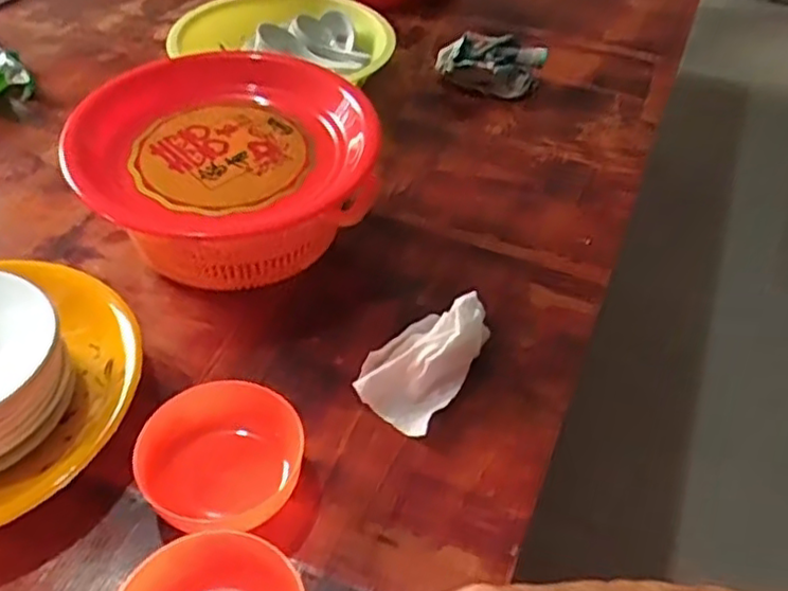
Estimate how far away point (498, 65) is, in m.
0.828
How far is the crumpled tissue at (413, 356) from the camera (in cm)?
54.1
